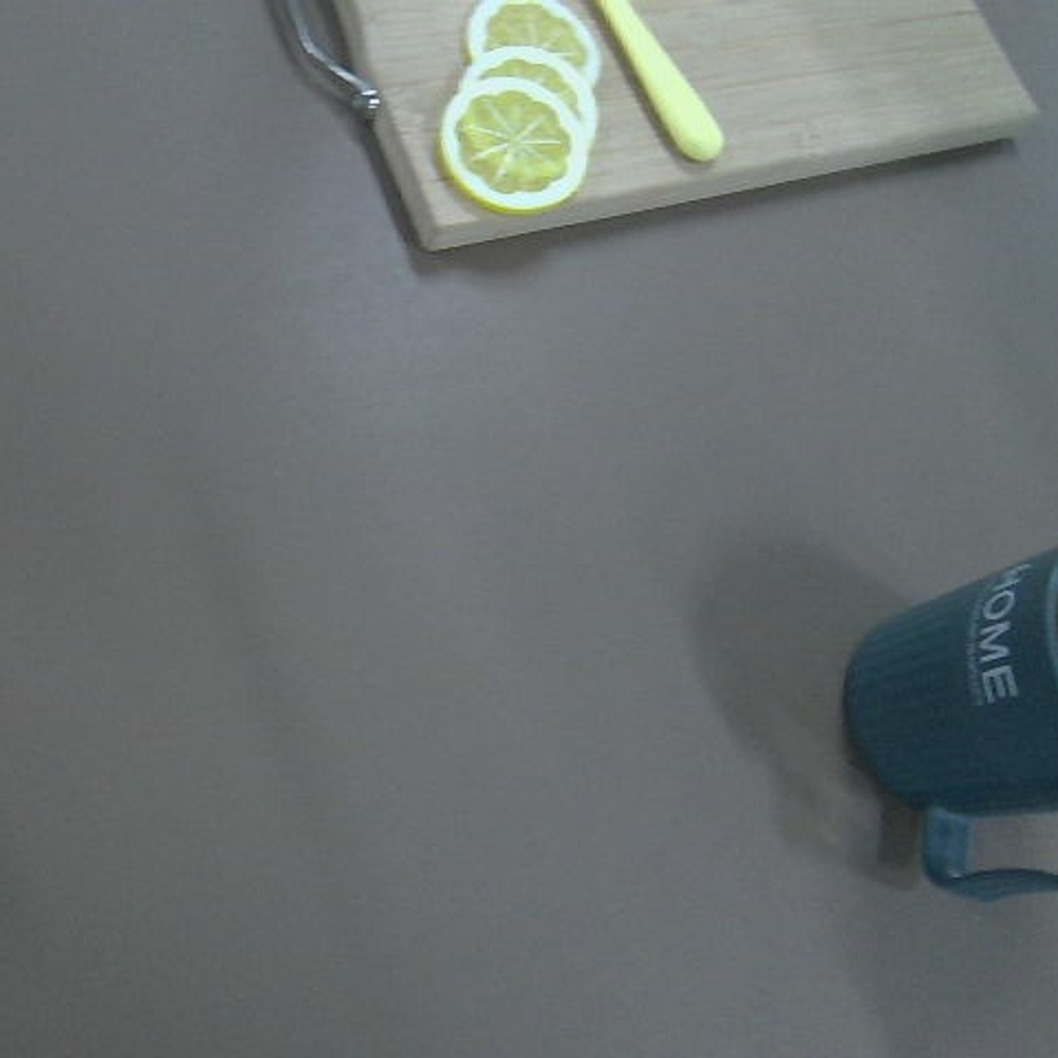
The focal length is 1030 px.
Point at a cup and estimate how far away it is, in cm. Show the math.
Location: (964, 715)
Opposite edges: (984, 578), (984, 898)
Size in the image = 898 − 578 = 320 px
Actual size ≈ 10.2 cm
Distance from the camera = focal length × actual size / size in the image = 1030 × 10.2 / 320 = 32.8 cm
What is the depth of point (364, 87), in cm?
39.6
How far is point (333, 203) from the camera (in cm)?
39.0
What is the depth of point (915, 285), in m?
0.456
